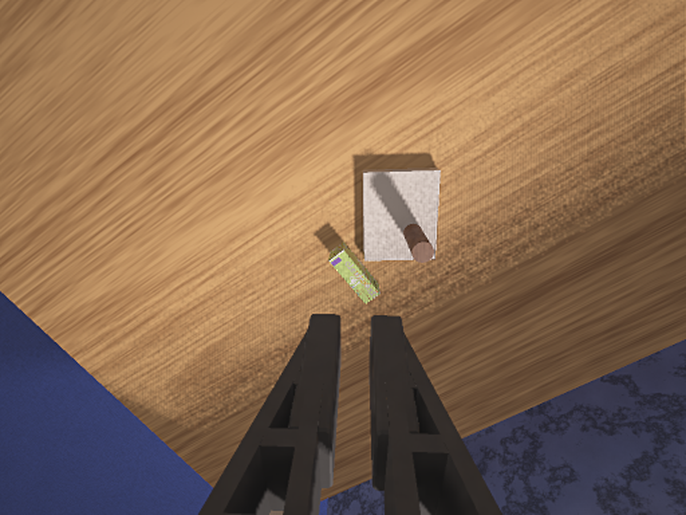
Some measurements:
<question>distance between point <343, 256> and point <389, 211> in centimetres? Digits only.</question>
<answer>6.6</answer>
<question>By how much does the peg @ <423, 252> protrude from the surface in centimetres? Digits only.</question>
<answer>6.0</answer>
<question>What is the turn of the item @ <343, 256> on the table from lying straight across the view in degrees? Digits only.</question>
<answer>52</answer>
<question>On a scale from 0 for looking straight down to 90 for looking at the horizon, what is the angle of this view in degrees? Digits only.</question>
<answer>21</answer>
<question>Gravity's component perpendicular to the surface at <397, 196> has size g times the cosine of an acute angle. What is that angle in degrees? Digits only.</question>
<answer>0</answer>
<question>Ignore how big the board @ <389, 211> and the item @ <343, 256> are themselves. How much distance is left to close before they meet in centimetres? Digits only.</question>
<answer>0.7</answer>
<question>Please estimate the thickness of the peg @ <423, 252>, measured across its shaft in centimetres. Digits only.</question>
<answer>1.9</answer>
